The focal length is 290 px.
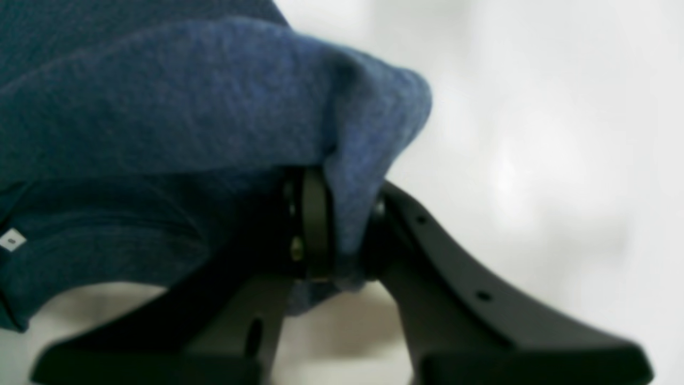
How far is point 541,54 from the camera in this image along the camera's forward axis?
123 mm

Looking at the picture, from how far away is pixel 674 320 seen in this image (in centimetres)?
12.9

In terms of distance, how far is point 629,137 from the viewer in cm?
12.3

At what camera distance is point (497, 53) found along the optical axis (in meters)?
0.125

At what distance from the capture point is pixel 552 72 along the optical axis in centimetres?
12.4

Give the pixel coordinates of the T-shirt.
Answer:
(187, 107)

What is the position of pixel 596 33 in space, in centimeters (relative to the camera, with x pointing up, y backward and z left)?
(6.6, -12.0, -10.5)

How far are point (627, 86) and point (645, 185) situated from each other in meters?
0.043

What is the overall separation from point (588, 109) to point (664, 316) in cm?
10.0

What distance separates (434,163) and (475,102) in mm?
32

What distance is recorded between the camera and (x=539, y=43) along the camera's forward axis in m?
0.123

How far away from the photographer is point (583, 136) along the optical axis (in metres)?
0.126

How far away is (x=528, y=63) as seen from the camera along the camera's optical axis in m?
0.124

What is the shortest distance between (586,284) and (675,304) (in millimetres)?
40

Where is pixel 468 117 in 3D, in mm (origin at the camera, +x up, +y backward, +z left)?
(33, -130, -56)
